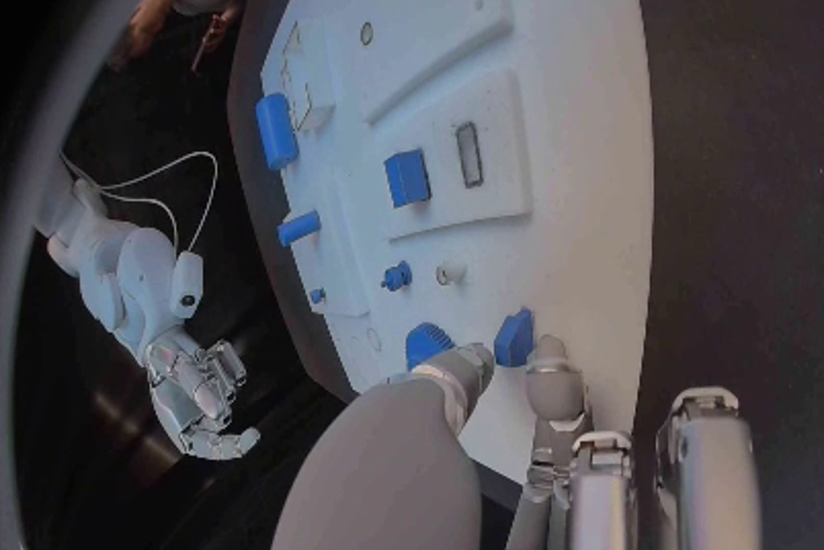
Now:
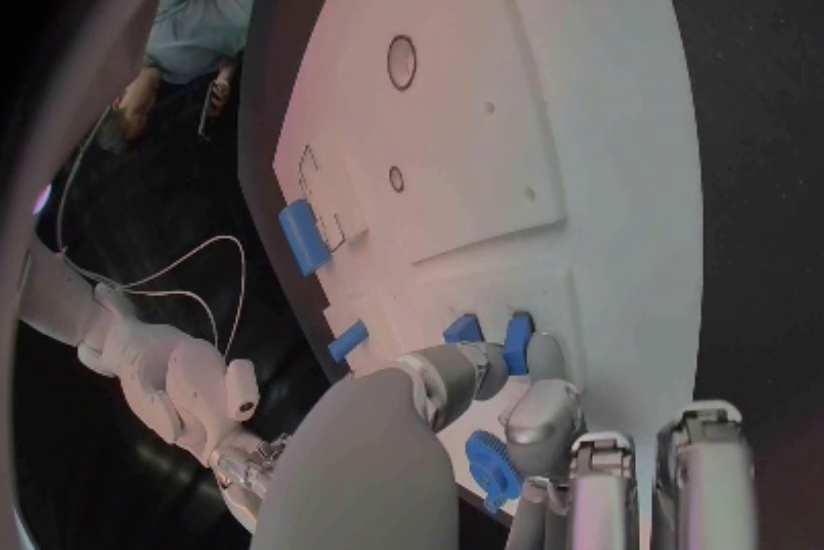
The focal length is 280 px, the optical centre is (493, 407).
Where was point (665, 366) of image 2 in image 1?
[619, 158]
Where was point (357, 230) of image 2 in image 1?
[324, 103]
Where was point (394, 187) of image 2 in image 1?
[363, 42]
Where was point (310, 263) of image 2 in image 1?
[276, 153]
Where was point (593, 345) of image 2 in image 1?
[539, 152]
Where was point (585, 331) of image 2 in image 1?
[531, 137]
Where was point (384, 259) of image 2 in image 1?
[345, 132]
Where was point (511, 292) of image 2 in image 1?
[457, 107]
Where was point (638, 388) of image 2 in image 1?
[591, 197]
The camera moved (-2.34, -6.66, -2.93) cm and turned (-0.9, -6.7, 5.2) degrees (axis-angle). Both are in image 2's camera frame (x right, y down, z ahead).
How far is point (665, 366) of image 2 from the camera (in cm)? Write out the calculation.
Match in image 1: (619, 158)
Lens distortion: too large to triangulate
Depth: about 10.5 cm
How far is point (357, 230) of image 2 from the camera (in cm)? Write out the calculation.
Match in image 1: (324, 103)
Lens distortion: too large to triangulate
Depth: about 17.7 cm
